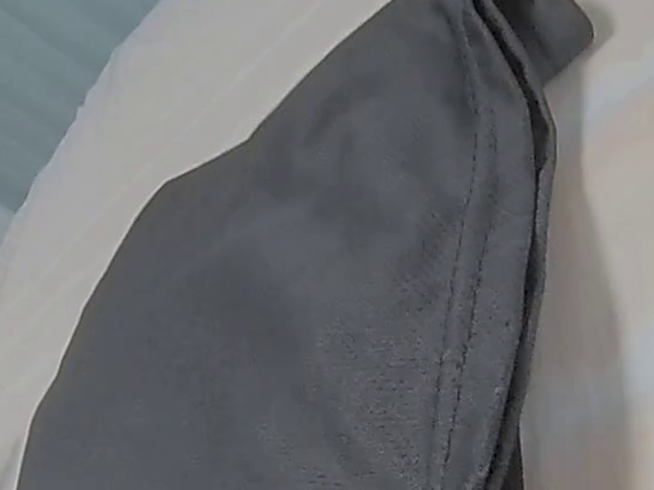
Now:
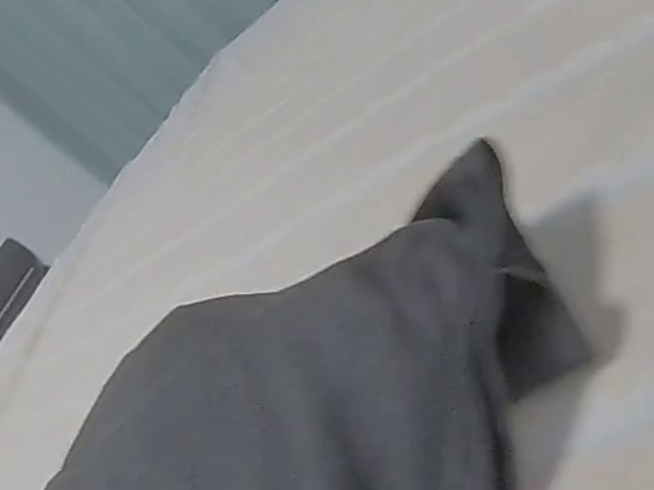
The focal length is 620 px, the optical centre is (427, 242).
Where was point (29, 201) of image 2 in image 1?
out of view
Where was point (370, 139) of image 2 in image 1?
[321, 23]
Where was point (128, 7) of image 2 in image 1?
[18, 20]
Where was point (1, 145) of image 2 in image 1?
out of view
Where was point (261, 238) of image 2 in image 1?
[222, 137]
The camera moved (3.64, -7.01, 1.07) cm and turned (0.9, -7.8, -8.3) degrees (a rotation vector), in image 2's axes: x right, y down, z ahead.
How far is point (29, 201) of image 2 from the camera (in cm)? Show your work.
Match in image 1: out of view, so can't triangulate
Depth ≈ 228.1 cm
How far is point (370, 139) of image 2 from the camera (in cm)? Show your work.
Match in image 1: (321, 23)
Lens distortion: too large to triangulate
Depth ≈ 34.7 cm
